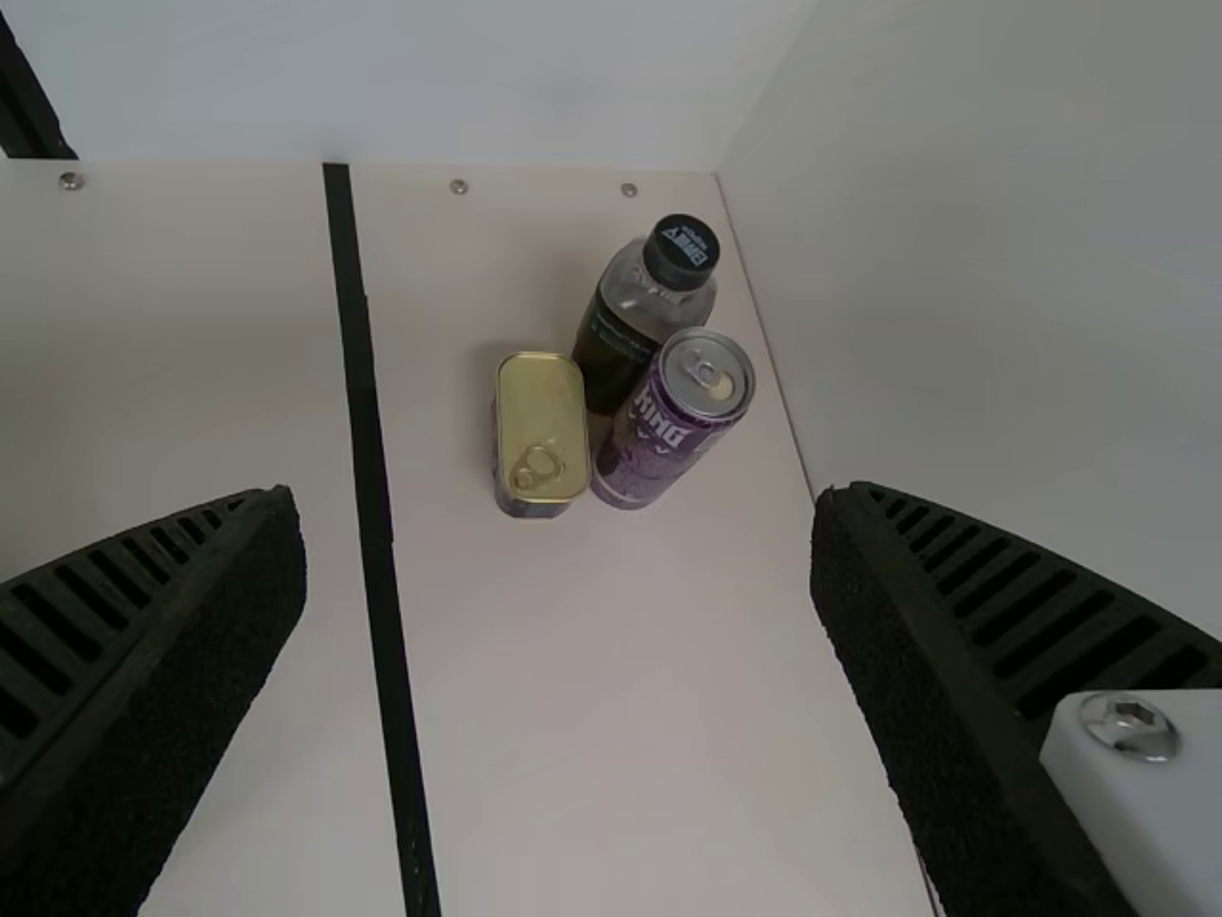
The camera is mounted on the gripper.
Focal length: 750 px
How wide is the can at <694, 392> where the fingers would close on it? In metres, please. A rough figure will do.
0.05

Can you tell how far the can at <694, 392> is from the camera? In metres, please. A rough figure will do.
0.39

